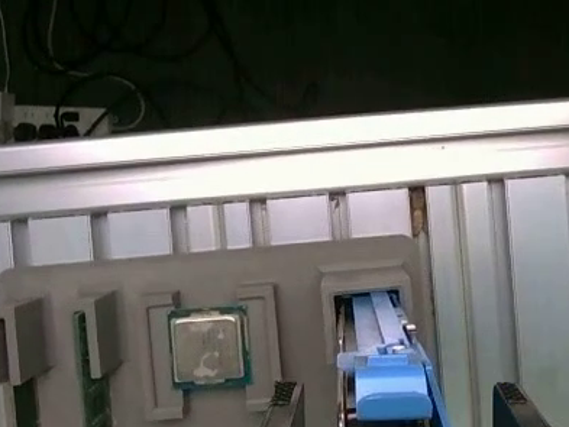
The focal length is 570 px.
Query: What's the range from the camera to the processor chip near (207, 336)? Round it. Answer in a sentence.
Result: Seen from the camera, the processor chip near (207, 336) lies at a depth of 27 cm.
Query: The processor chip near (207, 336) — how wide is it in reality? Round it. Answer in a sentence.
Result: Edge to edge, the processor chip near (207, 336) spans 3 cm.
